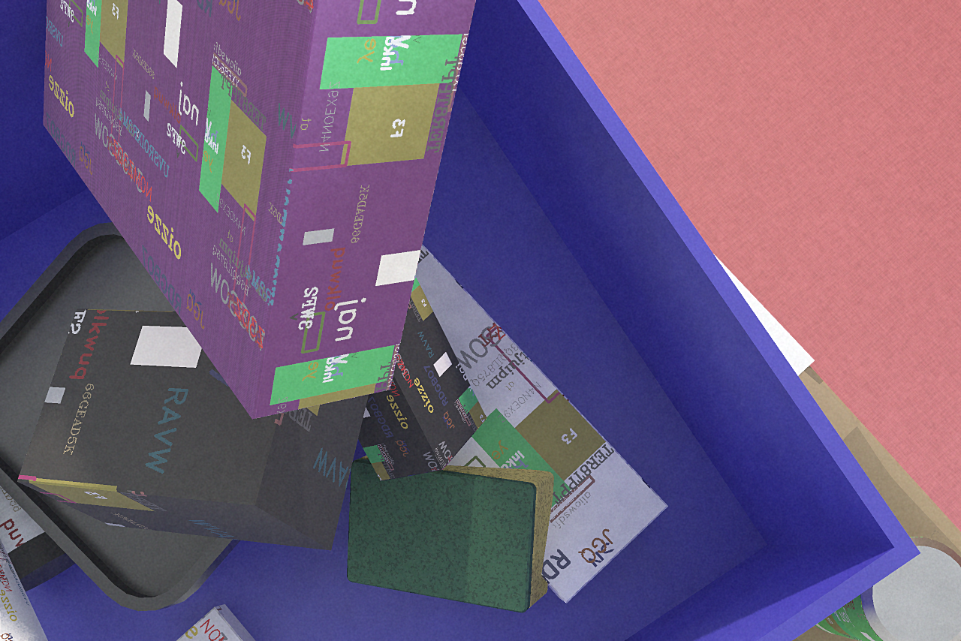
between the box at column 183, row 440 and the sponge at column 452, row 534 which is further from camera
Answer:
The sponge
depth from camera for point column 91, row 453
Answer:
About 53 cm
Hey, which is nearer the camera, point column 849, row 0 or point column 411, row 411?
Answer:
Point column 411, row 411
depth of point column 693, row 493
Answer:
About 70 cm
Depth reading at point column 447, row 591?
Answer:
About 62 cm
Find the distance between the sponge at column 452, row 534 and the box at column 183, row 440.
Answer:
About 16 cm
